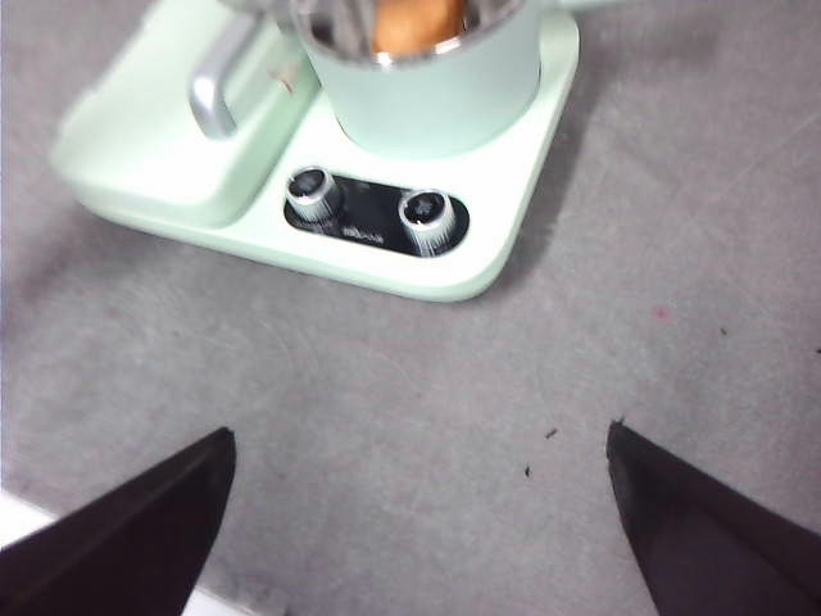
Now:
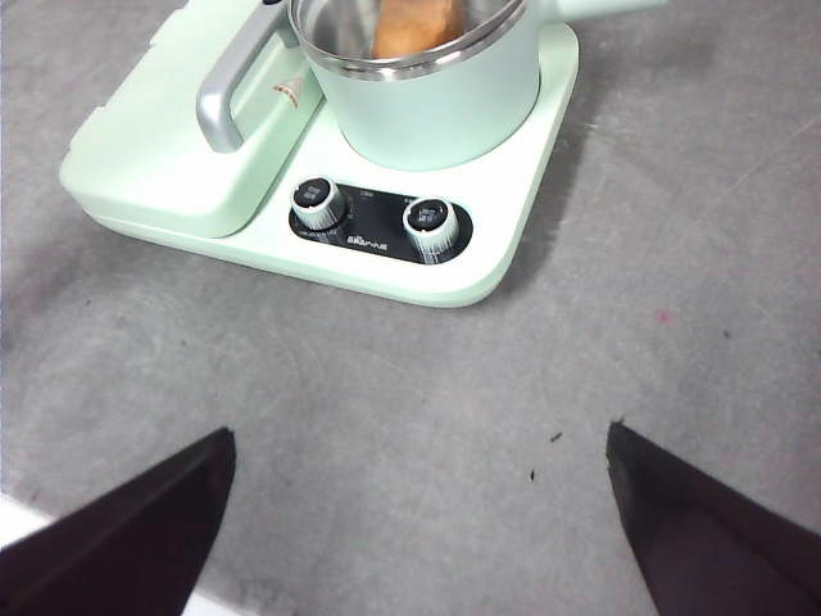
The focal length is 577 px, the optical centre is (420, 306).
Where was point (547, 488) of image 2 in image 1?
[541, 484]
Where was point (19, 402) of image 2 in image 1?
[9, 392]
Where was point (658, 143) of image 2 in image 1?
[658, 136]
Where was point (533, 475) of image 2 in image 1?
[528, 471]
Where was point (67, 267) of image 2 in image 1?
[57, 255]
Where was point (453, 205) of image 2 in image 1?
[450, 199]
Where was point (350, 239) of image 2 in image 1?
[346, 231]
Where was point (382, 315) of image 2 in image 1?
[378, 307]
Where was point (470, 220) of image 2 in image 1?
[467, 213]
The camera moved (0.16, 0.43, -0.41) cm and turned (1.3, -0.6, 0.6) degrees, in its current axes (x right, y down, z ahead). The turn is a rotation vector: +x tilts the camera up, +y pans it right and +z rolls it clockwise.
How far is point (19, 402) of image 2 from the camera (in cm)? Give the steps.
Match in image 1: (9, 392)
Lens distortion: small
Corrected for the turn = (9, 392) rotated by (-1.3, 0.6, -0.6) degrees = (18, 409)
Parallax in y = 409 - 402 = 7 px, too small to triangulate
Depth by eye ~ 45.6 cm
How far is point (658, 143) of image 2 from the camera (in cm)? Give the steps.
Match in image 1: (658, 136)
Lens distortion: small
Corrected for the turn = (658, 136) rotated by (-1.3, 0.6, -0.6) degrees = (662, 147)
Parallax in x = 662 - 658 = 4 px, too small to triangulate
Depth by eye ~ 44.6 cm
